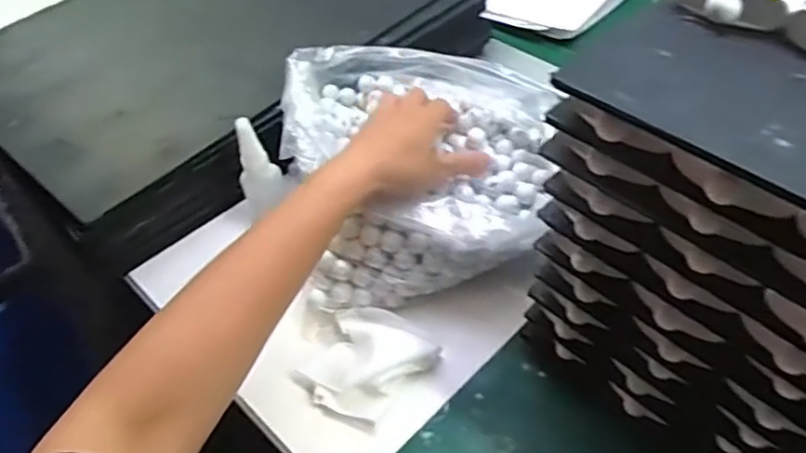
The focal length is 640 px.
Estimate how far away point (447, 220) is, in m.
0.482
